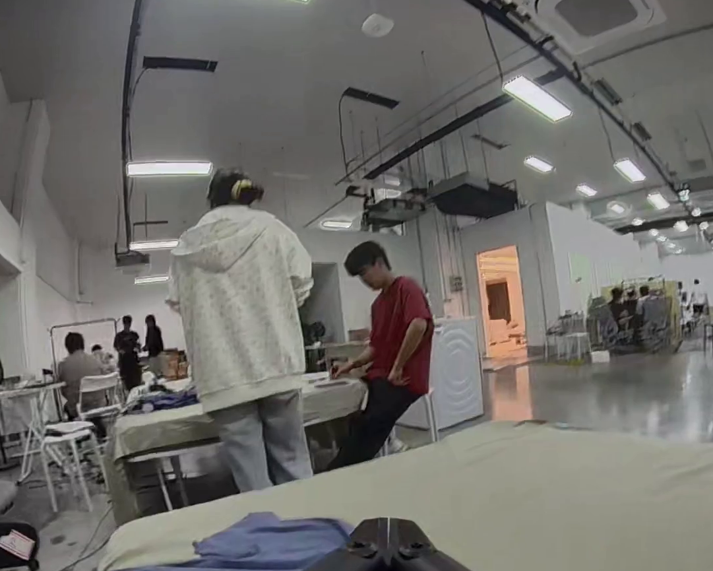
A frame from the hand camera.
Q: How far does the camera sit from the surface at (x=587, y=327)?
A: Looks like 578.1 cm.
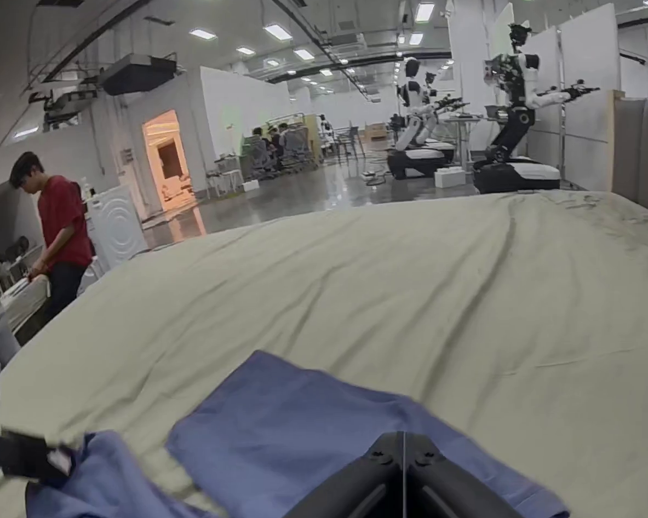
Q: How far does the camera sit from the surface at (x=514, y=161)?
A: Looks like 214.5 cm.
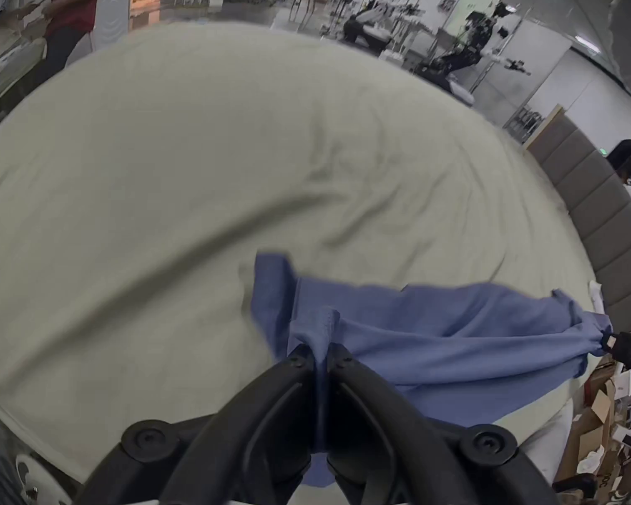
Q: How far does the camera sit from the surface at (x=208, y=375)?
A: Looks like 12.5 cm.
